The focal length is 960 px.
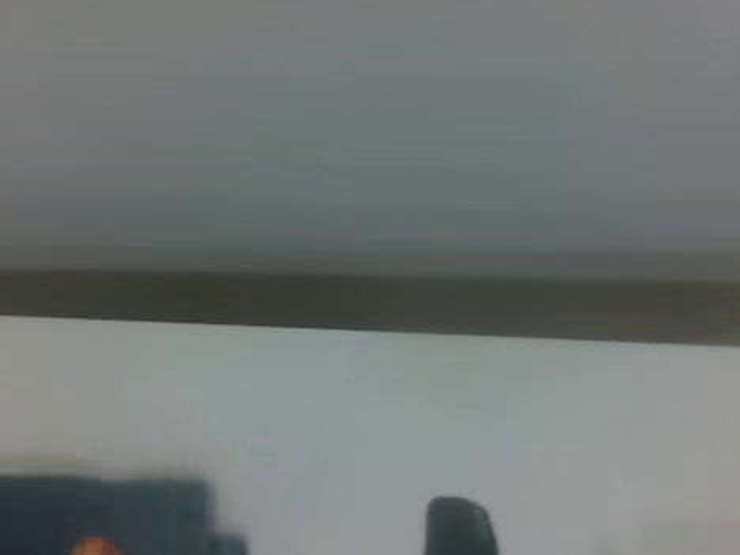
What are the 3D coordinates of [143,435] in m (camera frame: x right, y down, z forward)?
(-0.133, 0.093, 0.560)

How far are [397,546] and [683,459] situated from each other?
16.0 cm

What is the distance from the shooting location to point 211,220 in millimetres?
604

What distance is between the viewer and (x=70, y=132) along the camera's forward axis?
526mm

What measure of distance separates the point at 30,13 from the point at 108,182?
0.147 metres

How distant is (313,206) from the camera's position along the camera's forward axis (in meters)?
0.581

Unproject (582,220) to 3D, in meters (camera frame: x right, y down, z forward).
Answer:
(0.126, -0.034, 0.575)

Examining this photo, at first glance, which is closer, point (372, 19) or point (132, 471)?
point (372, 19)

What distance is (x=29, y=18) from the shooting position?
44.3 centimetres

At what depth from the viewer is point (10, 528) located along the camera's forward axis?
531 mm

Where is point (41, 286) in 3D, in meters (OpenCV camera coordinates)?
(-0.232, 0.007, 0.678)

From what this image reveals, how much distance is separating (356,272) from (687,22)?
11.68 inches

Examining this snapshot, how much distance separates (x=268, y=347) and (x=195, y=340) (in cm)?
4.6

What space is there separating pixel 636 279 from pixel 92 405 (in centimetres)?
34.9

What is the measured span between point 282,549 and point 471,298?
0.213 meters

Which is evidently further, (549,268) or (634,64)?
(549,268)

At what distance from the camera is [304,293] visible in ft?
2.148

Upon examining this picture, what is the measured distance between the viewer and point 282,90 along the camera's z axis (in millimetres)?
480

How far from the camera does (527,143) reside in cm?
50.7

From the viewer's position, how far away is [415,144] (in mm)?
515
